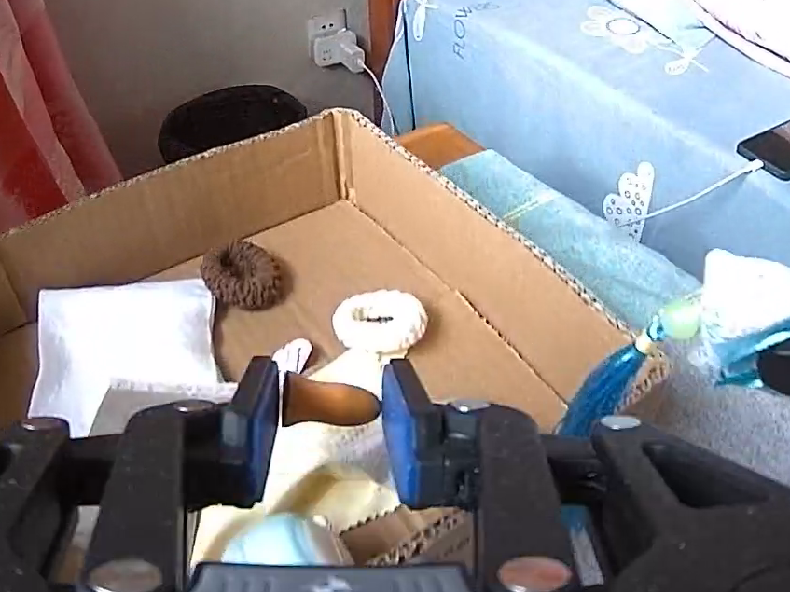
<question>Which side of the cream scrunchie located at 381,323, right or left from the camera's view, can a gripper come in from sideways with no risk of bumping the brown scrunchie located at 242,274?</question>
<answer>right</answer>
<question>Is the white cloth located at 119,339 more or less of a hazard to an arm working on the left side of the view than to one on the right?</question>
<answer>more</answer>
